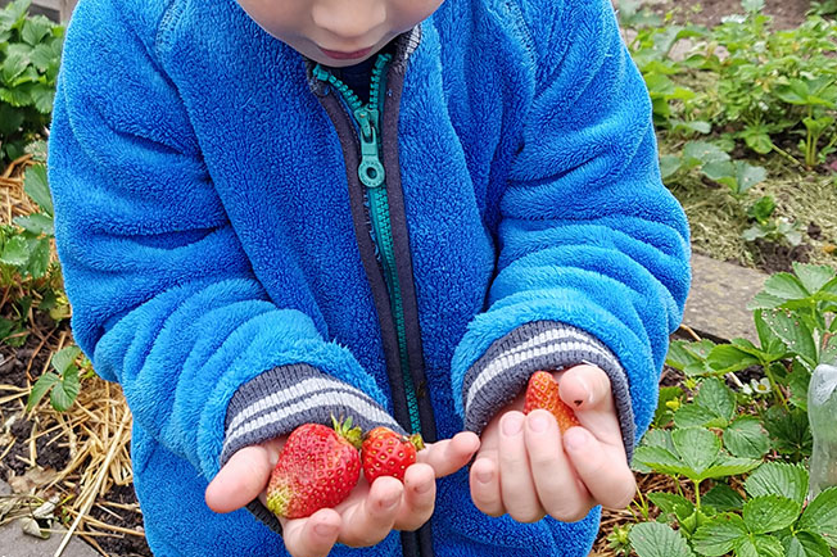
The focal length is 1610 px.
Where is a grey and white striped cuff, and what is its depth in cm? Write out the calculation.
Location: (295, 406)
Edges: (225, 415), (375, 401)
Apparent span = √((375 - 225)² + (415 - 401)²) = 151 px
Real span ≈ 6.7 cm
Depth = focal length × real span / apparent span = 1610 × 6.7 / 151 = 71.4 cm
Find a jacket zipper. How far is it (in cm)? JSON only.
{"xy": [384, 244], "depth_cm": 78.6}
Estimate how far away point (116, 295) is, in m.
0.775
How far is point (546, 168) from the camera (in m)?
0.785
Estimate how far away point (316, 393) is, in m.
0.718
